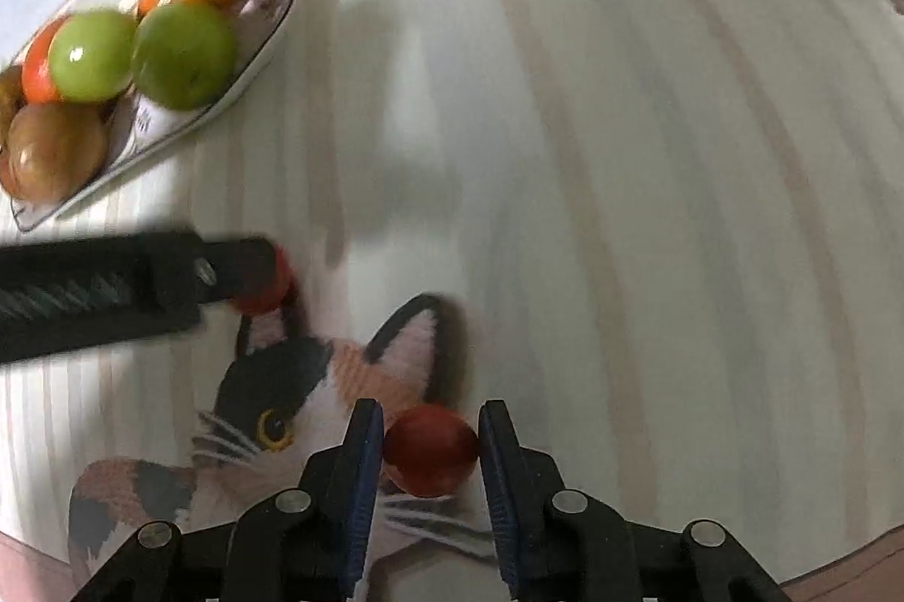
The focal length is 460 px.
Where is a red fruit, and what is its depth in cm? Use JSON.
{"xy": [430, 447], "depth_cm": 11.6}
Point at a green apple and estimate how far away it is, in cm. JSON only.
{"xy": [184, 52], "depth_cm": 16.2}
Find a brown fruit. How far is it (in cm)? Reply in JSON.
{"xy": [55, 143], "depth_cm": 17.9}
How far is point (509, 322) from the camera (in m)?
0.152
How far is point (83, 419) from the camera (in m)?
0.206
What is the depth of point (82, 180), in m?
0.204
